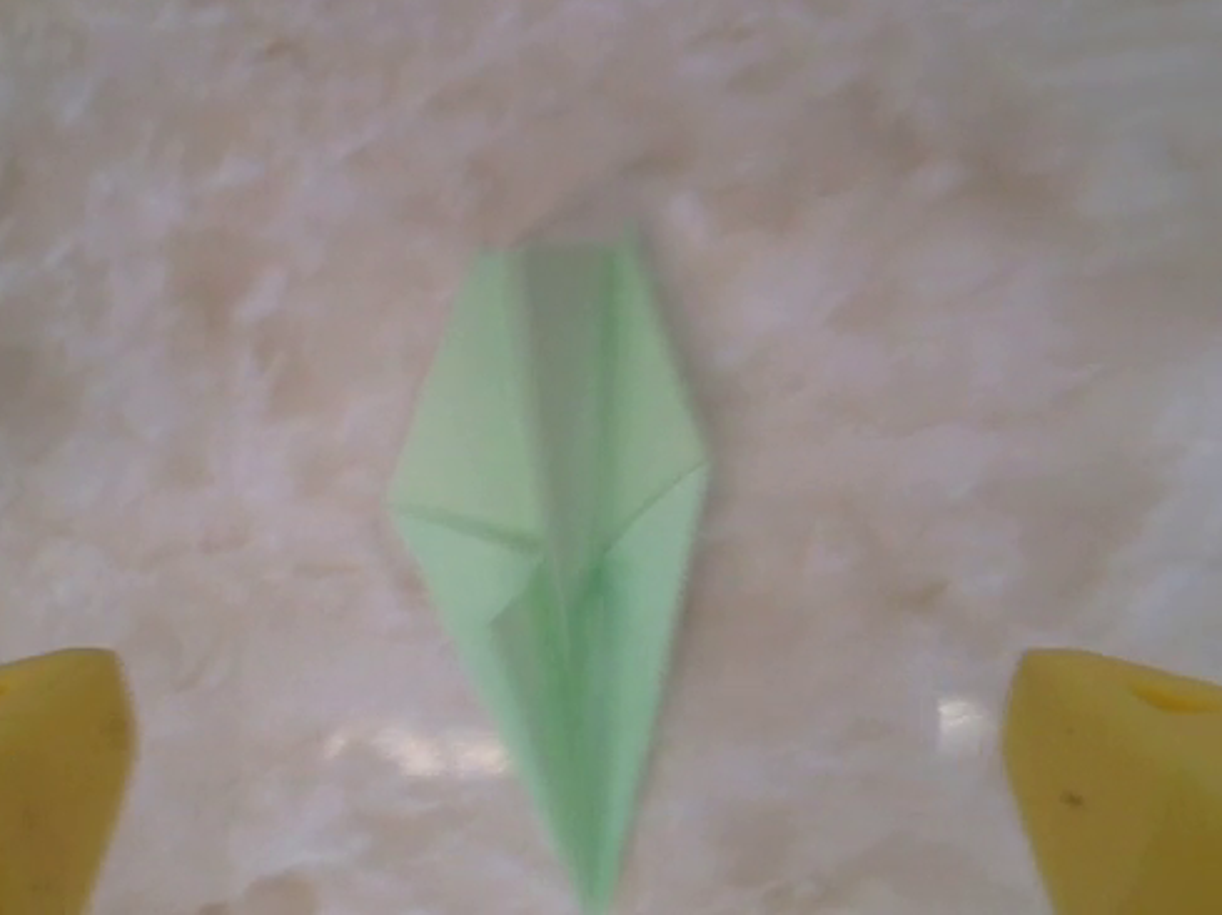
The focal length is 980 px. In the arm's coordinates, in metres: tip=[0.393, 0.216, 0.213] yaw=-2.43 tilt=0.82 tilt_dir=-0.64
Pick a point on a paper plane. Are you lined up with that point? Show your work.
Paper plane: pixel (557, 552)
Spot straight below the gripper: (724, 684)
Error right in the picture ≈ -0.049 m
Error up in the picture ≈ 0.038 m
Picture right, in the arm's axes = (cos(yaw), sin(yaw)) = (cos(-2.43), sin(-2.43)) = (-0.757, -0.653)
Picture up, in the arm's axes = (-sin(yaw), cos(yaw)) = (0.653, -0.757)
Move = error right × picture right + error up × picture up = -0.049 × (-0.757, -0.653) + 0.038 × (0.653, -0.757) = (0.062, 0.003) m
Goal = tip + move = (0.393, 0.216) + (0.062, 0.003) = (0.455, 0.219) m
Distance to move = √(0.062² + 0.003²) = 0.062 m
Lined up (within 0.02 m)? 0.062 ≥ 0.02, so no
